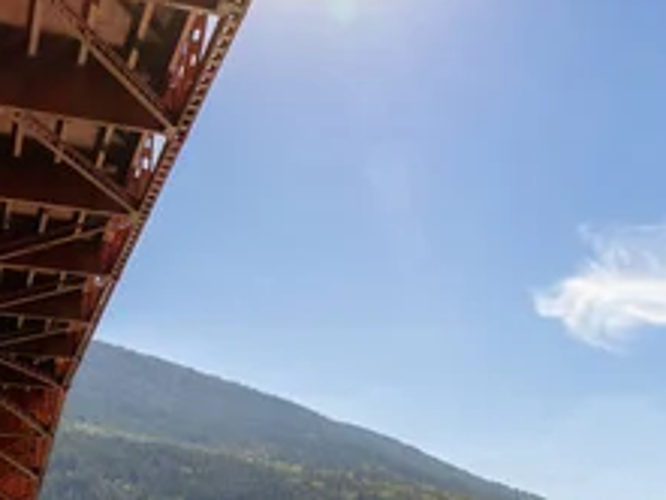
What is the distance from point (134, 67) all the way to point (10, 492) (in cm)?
4301

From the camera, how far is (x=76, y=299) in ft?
125

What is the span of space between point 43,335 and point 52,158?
10934mm

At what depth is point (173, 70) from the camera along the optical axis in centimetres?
2319

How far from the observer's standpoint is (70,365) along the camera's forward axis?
43.6m

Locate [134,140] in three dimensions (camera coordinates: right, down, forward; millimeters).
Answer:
(-4447, -2429, 27890)

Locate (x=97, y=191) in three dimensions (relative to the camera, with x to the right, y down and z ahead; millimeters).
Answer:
(-5293, -1280, 27997)

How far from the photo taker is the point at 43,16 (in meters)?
22.6

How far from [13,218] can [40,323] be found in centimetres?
932

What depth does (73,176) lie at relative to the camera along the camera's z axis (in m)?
28.4

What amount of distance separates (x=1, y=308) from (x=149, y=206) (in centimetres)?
1157

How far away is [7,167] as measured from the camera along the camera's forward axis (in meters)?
28.1

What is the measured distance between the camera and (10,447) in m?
56.0

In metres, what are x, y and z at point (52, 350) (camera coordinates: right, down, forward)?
(-9.52, 3.52, 41.77)

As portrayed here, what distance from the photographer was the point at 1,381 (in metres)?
46.4

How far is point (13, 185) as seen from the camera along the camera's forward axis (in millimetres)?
27790
